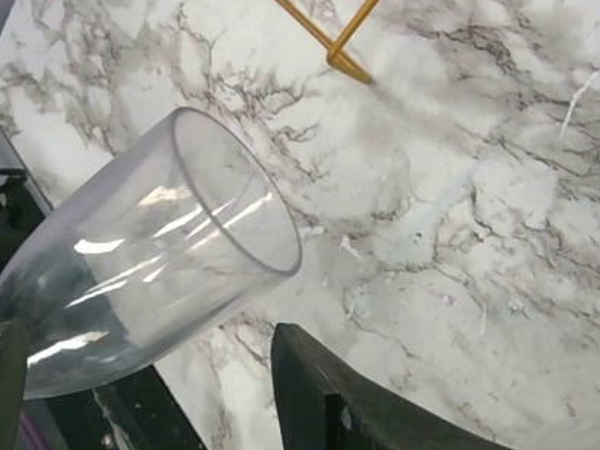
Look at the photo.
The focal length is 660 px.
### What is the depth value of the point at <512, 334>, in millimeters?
It's about 344 millimeters away.

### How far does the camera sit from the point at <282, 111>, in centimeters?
Roughly 44.0 centimeters.

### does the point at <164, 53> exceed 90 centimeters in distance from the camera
no

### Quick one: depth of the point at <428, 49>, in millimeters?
386 millimeters or so.

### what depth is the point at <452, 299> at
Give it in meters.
0.363 meters from the camera.

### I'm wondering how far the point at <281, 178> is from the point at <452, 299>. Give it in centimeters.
Approximately 13.6 centimeters.

